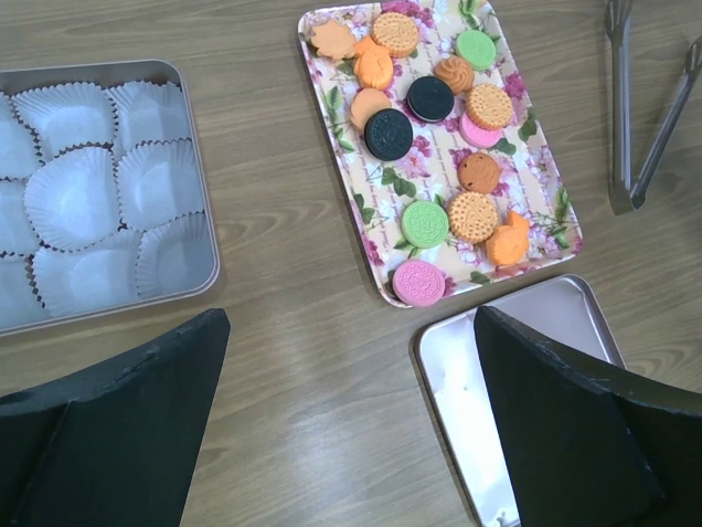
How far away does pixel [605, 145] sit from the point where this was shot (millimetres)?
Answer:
463mm
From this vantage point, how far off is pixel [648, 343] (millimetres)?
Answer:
420mm
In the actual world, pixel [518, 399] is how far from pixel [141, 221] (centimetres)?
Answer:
31.7cm
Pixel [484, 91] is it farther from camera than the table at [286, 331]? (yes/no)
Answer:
yes
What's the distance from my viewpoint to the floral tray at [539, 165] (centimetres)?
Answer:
43.5cm
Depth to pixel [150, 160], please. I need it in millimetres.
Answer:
353mm
